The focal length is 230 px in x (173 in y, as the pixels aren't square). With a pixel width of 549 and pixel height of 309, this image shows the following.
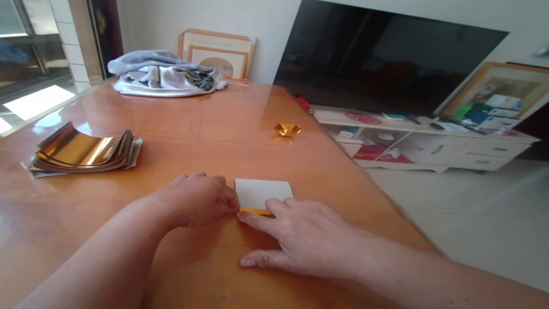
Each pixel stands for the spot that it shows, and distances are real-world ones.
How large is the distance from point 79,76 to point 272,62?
1.187 m

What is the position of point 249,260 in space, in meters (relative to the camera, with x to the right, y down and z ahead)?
(-0.033, 0.171, 0.292)

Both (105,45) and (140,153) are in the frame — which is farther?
(105,45)

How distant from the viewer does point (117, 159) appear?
34.9 cm

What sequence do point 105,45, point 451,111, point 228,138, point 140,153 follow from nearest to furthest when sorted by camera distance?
point 140,153 → point 228,138 → point 105,45 → point 451,111

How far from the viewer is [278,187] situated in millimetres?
437

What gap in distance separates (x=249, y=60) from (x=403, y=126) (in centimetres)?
125.0

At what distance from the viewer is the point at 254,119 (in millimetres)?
715

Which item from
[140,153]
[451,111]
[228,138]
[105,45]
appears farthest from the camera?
[451,111]

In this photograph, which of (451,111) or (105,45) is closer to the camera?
(105,45)

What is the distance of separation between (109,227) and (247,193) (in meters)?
0.231

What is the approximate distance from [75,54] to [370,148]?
2.234 meters

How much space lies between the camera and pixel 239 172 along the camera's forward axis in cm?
45.3

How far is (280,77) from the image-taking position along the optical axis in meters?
7.013

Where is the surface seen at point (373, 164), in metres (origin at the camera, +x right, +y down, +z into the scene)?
(0.805, 0.095, 2.095)

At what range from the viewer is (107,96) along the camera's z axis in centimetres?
115.1

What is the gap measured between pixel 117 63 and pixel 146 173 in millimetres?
732

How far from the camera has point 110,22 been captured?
946 millimetres

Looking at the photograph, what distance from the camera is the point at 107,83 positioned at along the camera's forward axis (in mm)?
1109

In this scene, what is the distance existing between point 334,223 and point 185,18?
1671 millimetres

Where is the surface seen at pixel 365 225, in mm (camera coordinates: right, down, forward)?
(140, 149, 413)

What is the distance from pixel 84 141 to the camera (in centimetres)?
36.7
